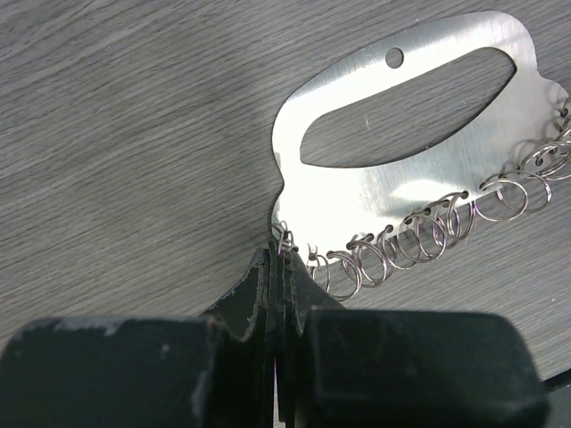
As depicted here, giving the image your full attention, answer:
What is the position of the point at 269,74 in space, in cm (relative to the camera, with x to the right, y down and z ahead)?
(-0.7, -5.6, 13.8)

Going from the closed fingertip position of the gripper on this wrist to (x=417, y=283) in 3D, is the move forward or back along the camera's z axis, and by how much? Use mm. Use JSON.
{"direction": "forward", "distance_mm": 29}

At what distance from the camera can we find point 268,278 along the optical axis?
0.11 m

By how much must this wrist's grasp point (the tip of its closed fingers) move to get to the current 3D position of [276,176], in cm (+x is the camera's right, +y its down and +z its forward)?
(-0.1, -3.5, 0.2)

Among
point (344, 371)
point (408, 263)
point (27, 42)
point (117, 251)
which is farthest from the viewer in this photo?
point (408, 263)

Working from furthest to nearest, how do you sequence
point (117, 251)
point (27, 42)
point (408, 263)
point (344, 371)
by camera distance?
point (408, 263) → point (117, 251) → point (27, 42) → point (344, 371)

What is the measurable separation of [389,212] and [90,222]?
13.1 centimetres

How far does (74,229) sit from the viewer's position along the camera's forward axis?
14.5cm

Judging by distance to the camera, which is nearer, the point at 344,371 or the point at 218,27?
the point at 344,371

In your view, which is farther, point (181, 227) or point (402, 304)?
point (402, 304)

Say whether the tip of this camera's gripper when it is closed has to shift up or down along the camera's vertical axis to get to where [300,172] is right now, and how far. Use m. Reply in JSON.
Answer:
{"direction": "up", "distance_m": 0.037}

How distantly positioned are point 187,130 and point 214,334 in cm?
11.8

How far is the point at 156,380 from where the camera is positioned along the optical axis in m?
0.03

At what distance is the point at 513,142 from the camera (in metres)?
0.16

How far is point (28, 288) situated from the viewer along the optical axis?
0.15 meters

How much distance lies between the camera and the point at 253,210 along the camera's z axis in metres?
0.15

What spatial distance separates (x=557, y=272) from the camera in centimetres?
19.1

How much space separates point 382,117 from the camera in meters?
0.15

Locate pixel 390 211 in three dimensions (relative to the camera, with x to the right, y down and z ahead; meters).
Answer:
(0.049, -0.002, 0.164)

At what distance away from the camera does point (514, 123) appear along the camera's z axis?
16.0cm

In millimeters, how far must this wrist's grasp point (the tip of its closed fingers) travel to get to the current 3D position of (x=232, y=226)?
25

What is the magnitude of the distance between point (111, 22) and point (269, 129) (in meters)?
0.07

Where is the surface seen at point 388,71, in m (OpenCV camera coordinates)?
(0.043, -0.060, 0.145)

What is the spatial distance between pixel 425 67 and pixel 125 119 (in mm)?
124

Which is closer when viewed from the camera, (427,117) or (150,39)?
(150,39)

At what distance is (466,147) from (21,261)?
201 millimetres

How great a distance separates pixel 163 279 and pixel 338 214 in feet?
0.28
